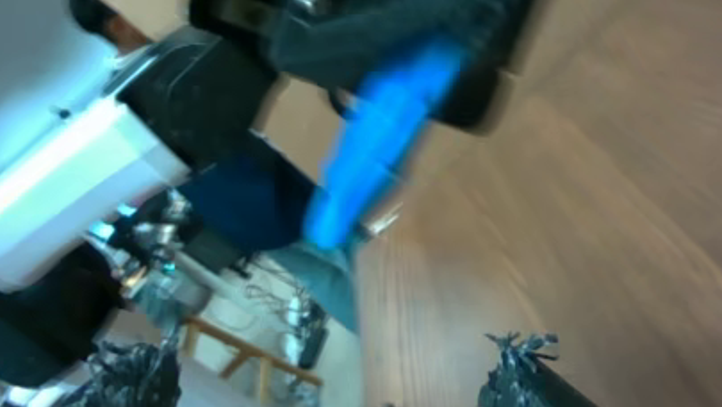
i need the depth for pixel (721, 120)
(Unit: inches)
About 22.6 in
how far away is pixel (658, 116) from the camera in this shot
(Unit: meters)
About 0.644 m
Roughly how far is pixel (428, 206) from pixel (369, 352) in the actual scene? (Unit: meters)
About 0.249 m
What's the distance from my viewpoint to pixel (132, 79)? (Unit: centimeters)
About 26.0 cm
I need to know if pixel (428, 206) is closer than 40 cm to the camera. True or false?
False
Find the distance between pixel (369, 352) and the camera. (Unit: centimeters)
About 79.6 cm
